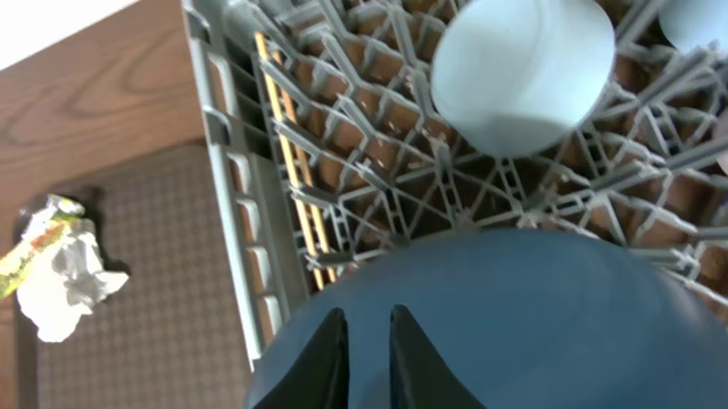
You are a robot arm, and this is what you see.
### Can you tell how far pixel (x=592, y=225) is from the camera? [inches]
Roughly 11.3 inches.

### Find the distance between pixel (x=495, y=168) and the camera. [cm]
Roughly 30.3 centimeters.

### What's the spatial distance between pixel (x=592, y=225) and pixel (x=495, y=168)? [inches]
Roughly 3.4 inches.

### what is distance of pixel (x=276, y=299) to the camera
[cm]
Roughly 29.0 centimeters.

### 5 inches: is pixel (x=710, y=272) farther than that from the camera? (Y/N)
Y.

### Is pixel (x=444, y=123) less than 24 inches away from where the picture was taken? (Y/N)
Y.

